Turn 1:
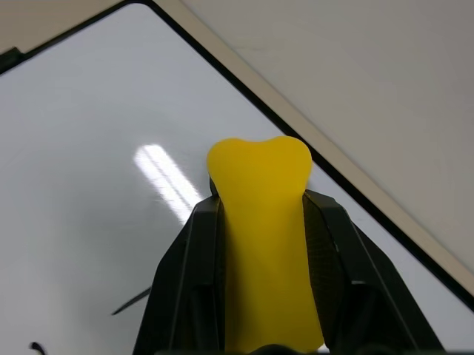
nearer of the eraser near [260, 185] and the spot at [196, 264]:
the spot at [196, 264]
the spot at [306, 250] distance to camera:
9.0 cm
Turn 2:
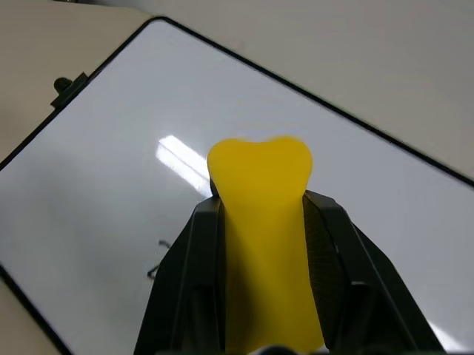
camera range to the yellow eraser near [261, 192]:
9.6 cm
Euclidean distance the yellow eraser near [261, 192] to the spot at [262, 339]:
4.4 cm
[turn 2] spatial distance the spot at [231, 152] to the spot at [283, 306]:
5.4 cm
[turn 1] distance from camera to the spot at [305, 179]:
10.0 cm
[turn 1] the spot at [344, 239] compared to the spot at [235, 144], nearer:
the spot at [344, 239]
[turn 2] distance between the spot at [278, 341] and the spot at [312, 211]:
4.0 cm
